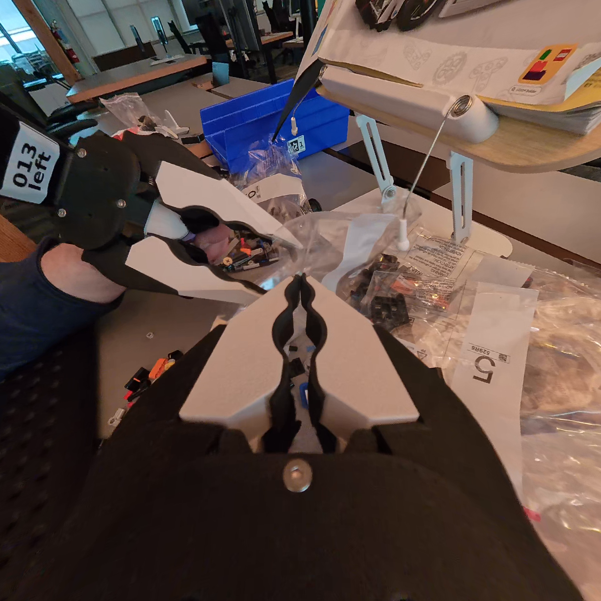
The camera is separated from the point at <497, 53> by 147 mm.
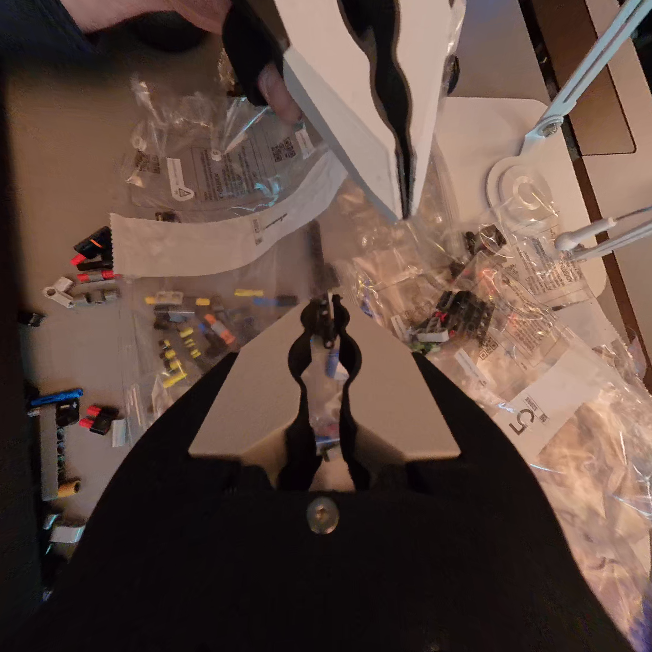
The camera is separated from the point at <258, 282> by 211 mm.
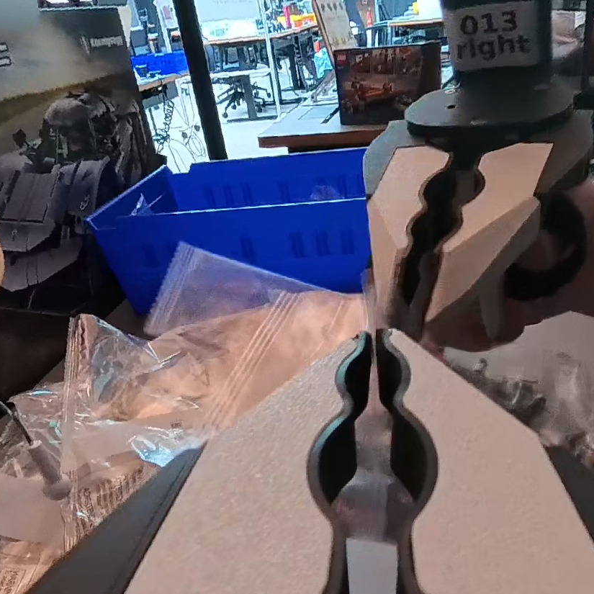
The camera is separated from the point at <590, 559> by 66 mm.
